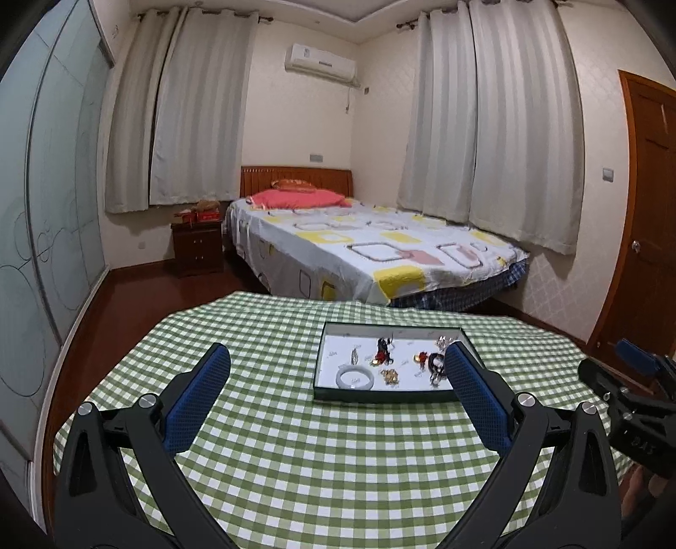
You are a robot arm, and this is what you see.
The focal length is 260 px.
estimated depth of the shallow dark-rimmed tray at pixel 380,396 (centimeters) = 38.6
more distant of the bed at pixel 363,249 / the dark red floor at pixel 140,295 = dark red floor
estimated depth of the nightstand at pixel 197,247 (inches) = 79.3
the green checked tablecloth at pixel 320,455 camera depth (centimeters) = 29.5
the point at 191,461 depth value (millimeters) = 245
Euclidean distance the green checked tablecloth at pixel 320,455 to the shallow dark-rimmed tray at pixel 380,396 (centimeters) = 14.0
